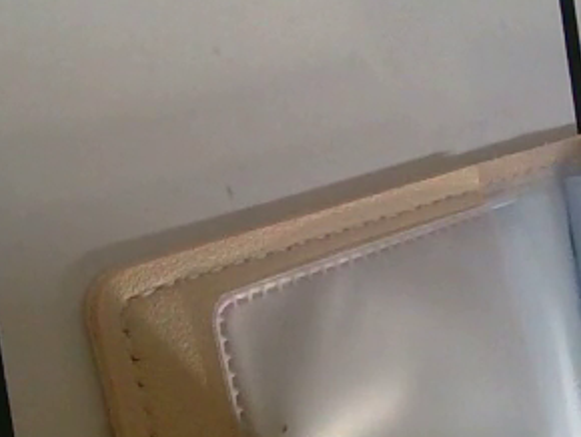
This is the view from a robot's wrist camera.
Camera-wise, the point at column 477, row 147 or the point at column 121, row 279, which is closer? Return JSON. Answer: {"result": "point at column 121, row 279"}
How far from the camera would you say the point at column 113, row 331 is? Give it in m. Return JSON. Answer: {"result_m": 0.087}
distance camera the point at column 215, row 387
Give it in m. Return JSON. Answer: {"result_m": 0.094}
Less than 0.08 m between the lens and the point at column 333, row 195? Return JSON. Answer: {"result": false}
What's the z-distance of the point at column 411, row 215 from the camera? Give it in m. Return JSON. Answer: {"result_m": 0.111}
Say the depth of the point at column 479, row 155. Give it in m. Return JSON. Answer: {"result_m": 0.119}
